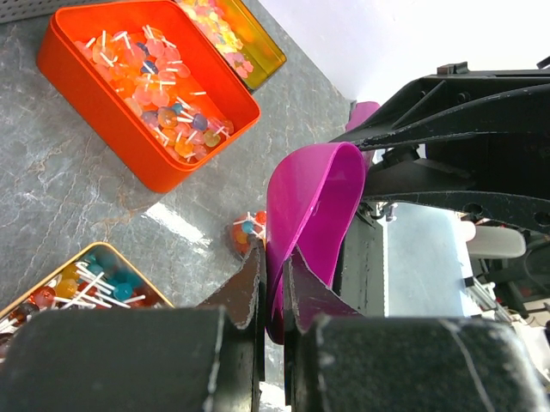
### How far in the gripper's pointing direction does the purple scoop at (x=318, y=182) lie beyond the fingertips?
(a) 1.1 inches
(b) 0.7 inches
b

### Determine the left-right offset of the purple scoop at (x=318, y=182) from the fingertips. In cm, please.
Right by 1.8 centimetres

